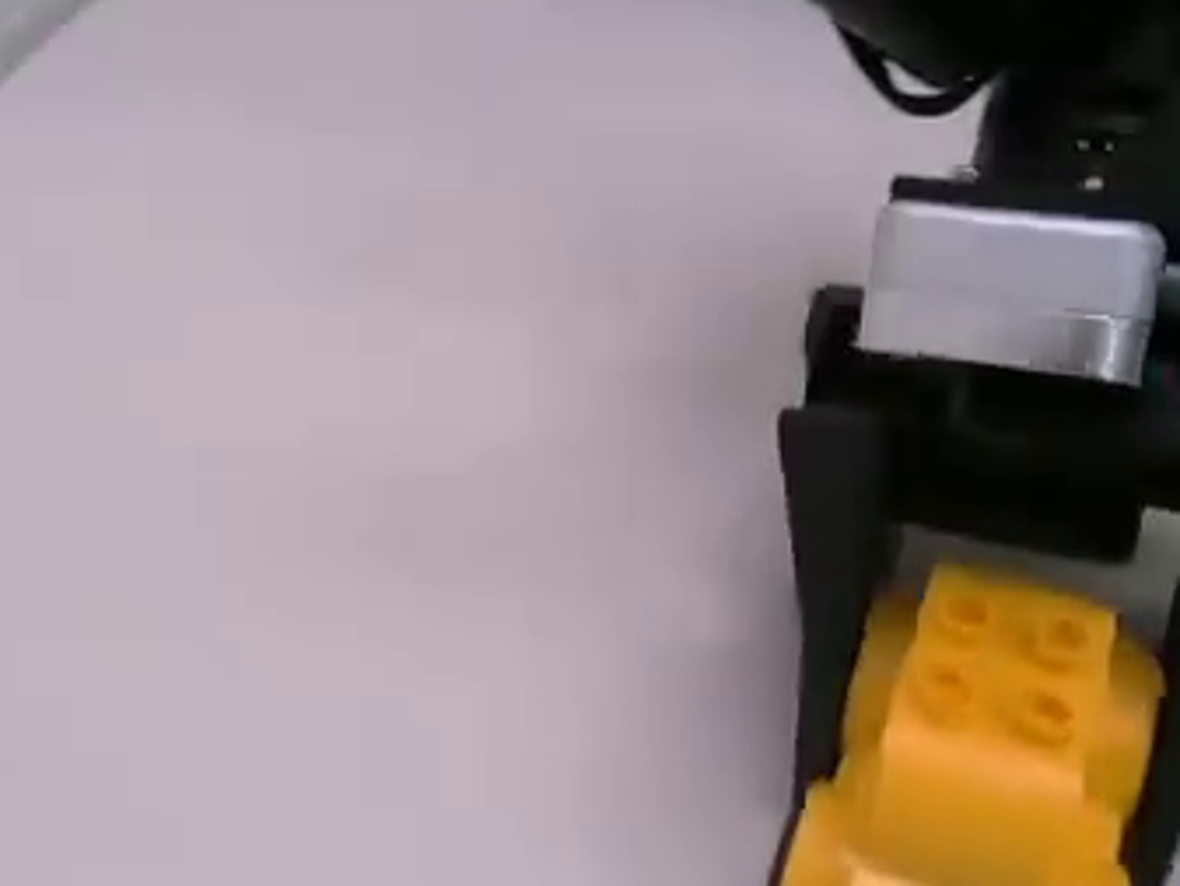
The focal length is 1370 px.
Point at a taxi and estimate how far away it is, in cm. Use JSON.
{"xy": [968, 842], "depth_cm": 23.0}
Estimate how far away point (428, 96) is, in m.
0.51
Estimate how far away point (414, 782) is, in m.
0.30
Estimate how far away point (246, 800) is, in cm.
29.9
